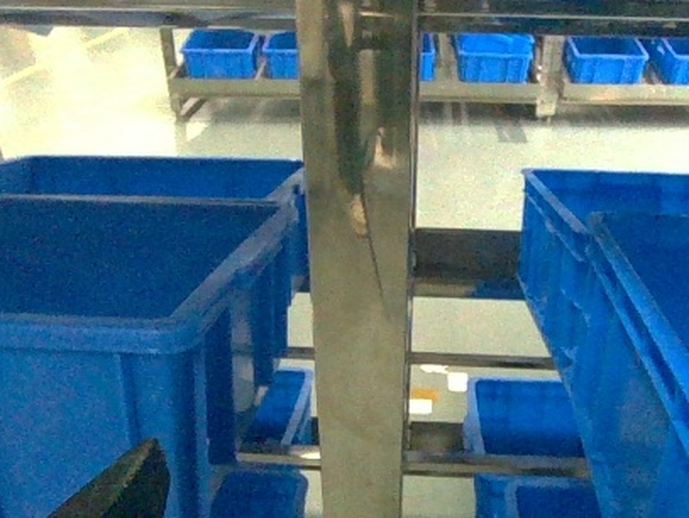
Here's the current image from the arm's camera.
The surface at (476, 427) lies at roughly 44.3 in from the camera.
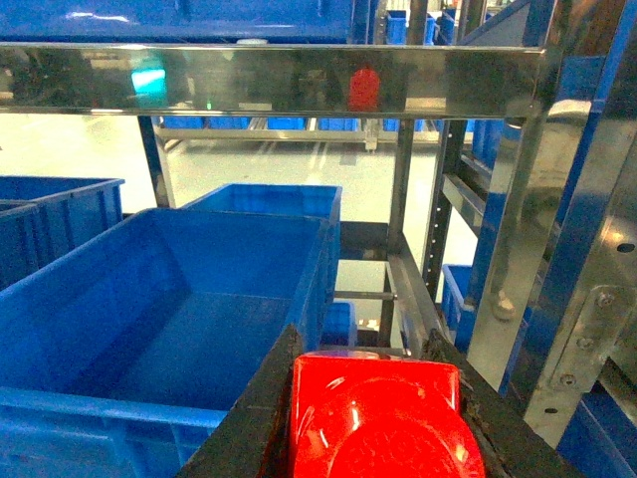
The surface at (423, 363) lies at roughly 2.9 in from the camera.
